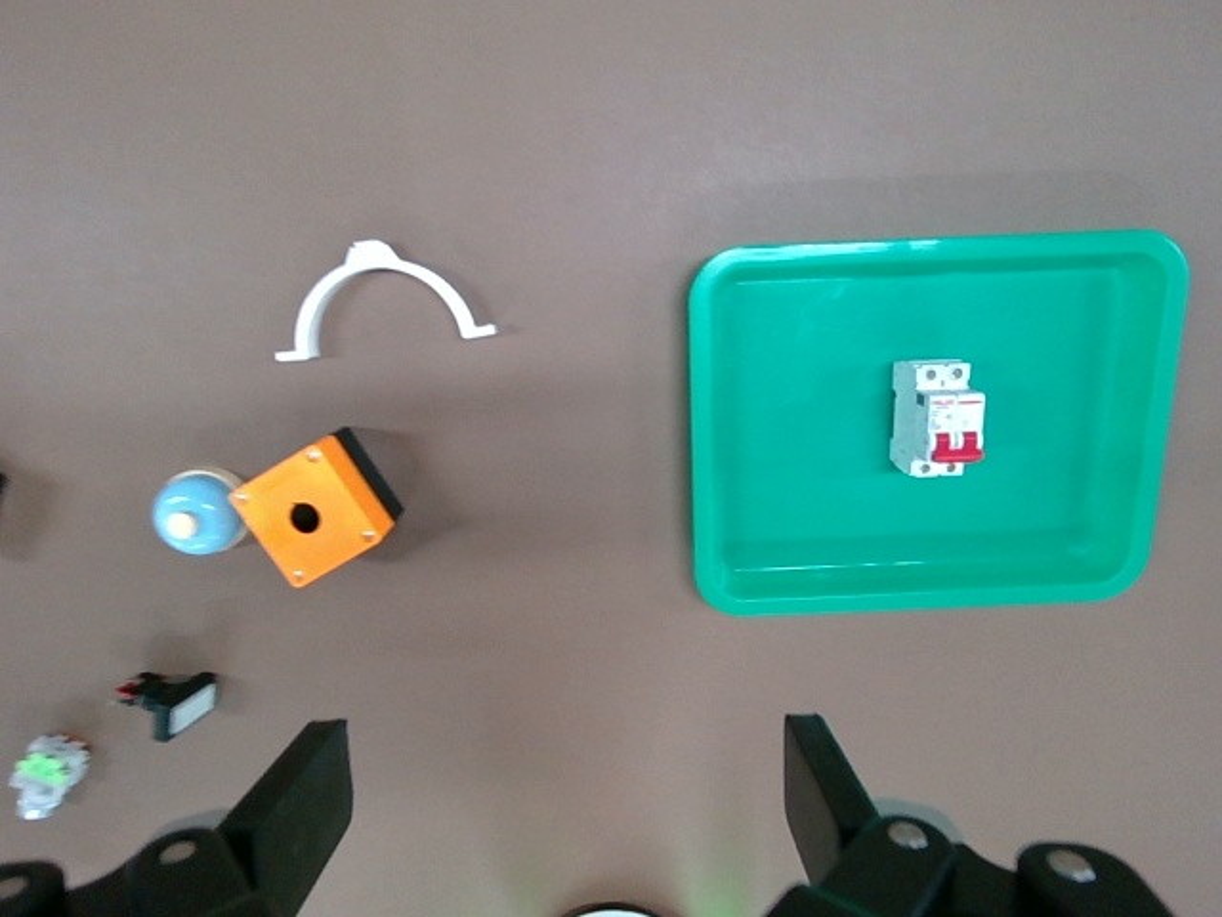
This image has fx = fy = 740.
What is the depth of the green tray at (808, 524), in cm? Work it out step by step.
Actual size ≈ 33.0 cm
Opposite edges: (691, 433), (1170, 413)
Size in pixels = √((1170 − 691)² + (433 − 413)²) = 479 px
Distance = focal length × actual size / size in pixels = 740 × 33.0 / 479 = 51.0 cm
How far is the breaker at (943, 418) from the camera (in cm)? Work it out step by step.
Actual size ≈ 6.0 cm
Opposite edges: (894, 418), (984, 418)
Size in pixels = 984 − 894 = 90 px
Distance = focal length × actual size / size in pixels = 740 × 6.0 / 90 = 49.3 cm
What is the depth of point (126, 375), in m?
0.53
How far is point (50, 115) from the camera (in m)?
0.48
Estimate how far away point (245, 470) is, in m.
0.55
